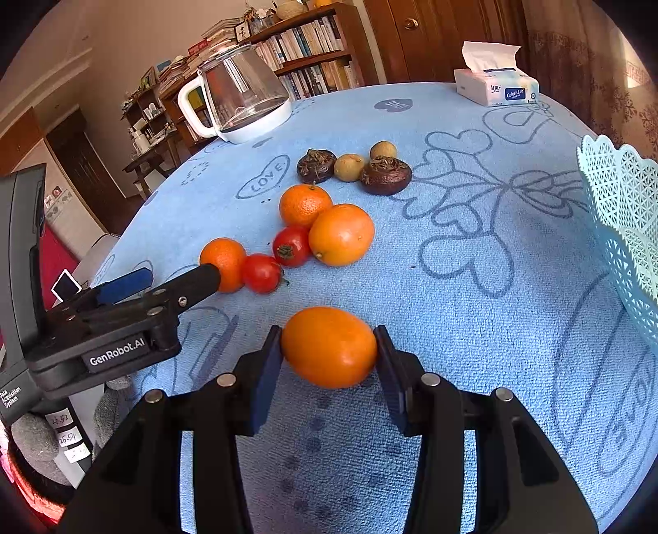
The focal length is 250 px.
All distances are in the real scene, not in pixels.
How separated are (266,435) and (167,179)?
48.3 centimetres

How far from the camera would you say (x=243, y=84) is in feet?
1.125

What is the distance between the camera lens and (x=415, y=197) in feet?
0.596

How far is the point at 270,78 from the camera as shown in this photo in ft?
1.176

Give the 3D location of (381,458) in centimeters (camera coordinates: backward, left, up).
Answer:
(-8.6, -2.4, -8.3)

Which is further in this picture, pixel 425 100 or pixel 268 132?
pixel 268 132

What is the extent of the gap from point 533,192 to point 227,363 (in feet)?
0.850

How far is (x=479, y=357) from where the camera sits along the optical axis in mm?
102

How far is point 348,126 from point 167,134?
6.926ft

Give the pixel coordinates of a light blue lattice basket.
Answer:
(625, 214)

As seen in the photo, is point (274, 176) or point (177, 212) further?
point (177, 212)

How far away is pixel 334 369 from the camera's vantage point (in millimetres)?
95

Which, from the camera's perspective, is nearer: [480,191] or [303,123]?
[480,191]

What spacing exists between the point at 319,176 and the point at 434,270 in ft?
0.464

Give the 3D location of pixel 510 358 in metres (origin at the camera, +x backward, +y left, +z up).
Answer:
(-0.094, -0.091, -0.044)

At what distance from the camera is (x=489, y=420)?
2.20 inches

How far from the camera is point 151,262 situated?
0.816ft

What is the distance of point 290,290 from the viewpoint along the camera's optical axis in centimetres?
16.4
